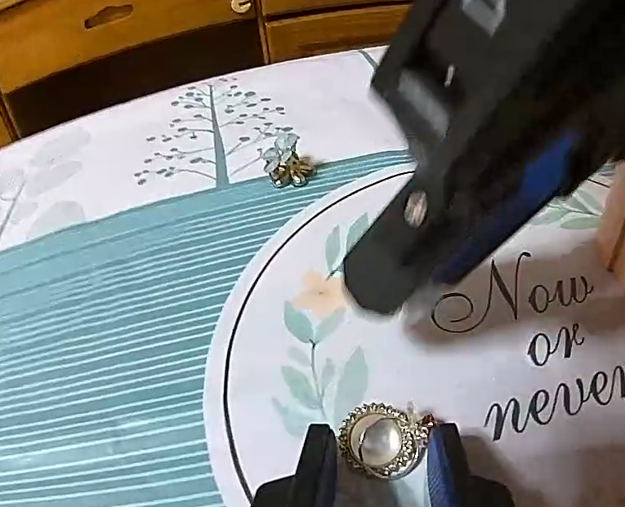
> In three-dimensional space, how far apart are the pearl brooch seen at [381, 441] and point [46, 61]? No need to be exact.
About 89 centimeters.
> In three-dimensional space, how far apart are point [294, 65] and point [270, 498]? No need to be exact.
About 29 centimeters.
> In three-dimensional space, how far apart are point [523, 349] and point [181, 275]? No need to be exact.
About 12 centimeters.
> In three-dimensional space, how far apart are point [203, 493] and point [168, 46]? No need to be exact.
About 82 centimeters.
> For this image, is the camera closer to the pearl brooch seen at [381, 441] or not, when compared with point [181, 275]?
yes
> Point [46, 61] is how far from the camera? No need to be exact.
Depth: 75 centimeters.
